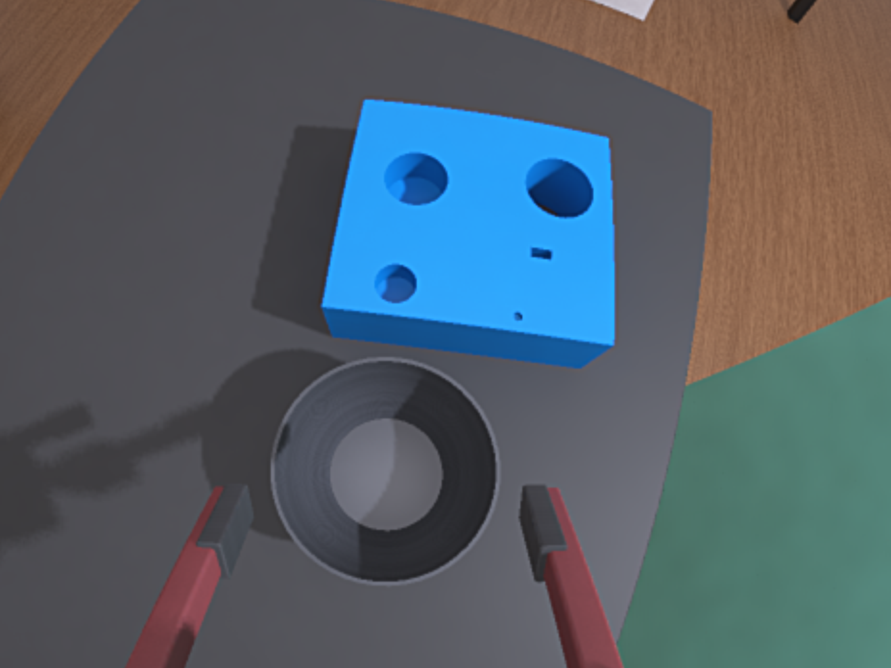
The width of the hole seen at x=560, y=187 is 0.040 m.
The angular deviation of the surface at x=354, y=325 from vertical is 0°.
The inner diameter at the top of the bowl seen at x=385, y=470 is 0.101 m.
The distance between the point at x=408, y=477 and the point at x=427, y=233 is 0.129 m.
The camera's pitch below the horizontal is 72°.
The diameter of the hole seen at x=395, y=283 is 0.021 m.
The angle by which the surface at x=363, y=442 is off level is 0°.
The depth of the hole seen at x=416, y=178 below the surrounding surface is 0.025 m.
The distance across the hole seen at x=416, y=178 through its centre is 0.034 m.
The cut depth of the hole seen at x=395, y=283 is 0.017 m.
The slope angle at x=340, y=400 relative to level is 66°.
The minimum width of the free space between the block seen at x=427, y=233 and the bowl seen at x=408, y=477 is 0.022 m.
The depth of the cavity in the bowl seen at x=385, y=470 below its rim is 0.050 m.
